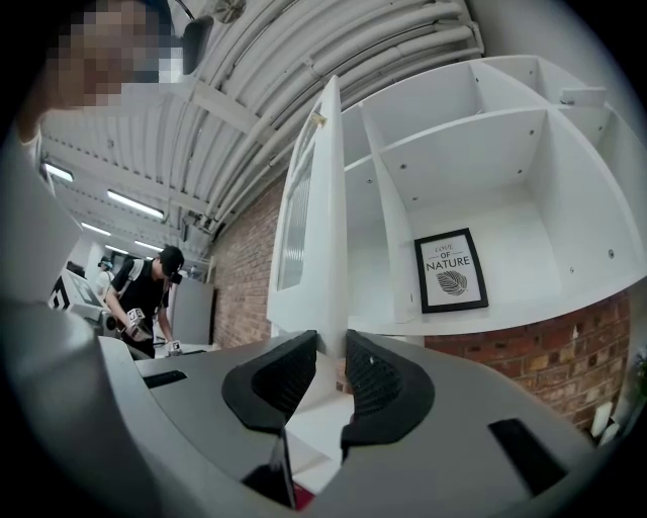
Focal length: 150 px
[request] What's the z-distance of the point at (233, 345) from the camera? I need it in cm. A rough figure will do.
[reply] ~116 cm.
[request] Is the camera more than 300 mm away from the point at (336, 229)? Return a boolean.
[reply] False
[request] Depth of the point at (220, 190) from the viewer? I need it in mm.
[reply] ~1493 mm.
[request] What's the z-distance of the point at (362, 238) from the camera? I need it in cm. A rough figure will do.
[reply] ~51 cm.
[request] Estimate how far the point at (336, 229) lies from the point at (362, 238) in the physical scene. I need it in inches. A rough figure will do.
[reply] ~16 in.
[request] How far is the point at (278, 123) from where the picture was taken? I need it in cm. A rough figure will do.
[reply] ~117 cm.
